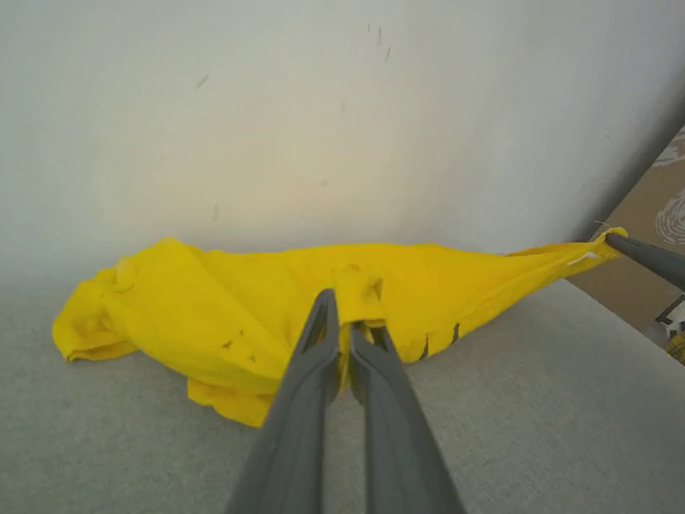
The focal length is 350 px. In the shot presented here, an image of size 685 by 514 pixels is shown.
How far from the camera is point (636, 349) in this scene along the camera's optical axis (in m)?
0.405

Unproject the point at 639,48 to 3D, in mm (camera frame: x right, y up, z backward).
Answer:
(506, 355, -545)

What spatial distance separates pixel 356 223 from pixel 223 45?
273 millimetres

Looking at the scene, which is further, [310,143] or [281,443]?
[310,143]

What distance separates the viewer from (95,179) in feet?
0.996

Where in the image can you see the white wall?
[329, 106]

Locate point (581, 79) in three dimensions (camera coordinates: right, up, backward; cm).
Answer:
(38.3, 28.4, -52.7)

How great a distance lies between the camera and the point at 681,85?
26.49 inches

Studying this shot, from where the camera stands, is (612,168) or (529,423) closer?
(529,423)

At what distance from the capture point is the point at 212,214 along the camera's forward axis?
1.245ft

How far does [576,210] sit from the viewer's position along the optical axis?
0.805 m

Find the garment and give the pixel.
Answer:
(237,307)

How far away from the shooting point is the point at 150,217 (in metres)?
0.349

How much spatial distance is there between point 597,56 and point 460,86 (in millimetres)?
282

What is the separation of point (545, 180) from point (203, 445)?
2.340ft

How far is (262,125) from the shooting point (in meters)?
0.343

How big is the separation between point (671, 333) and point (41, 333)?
152.1 cm

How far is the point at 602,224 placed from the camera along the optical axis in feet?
3.006

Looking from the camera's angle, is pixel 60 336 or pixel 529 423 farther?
pixel 529 423
